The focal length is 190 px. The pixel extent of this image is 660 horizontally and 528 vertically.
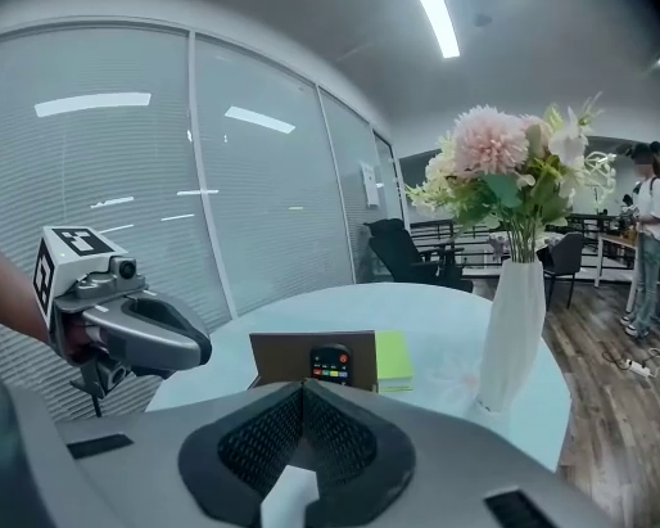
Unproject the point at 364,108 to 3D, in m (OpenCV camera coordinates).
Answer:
(0.490, -2.034, 2.236)

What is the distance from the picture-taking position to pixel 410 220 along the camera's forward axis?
369.4 cm

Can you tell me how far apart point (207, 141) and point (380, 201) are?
6.627 ft

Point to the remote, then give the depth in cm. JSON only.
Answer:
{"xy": [329, 365], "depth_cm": 18.6}

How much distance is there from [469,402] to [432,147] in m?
3.682

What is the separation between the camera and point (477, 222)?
184 millimetres

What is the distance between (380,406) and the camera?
0.221 feet

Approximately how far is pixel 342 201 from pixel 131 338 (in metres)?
1.646

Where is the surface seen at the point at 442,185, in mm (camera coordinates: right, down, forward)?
(102, -71, 162)

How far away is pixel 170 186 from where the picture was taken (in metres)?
0.596

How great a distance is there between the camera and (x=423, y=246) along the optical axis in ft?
11.572

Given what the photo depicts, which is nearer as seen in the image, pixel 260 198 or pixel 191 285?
pixel 191 285

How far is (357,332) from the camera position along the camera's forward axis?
19.7 centimetres

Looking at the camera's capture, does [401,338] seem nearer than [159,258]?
Yes

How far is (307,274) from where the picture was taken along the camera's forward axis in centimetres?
121.5

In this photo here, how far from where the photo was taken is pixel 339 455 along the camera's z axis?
0.199ft

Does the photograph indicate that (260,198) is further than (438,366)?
Yes

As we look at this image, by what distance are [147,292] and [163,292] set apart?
1.963 feet
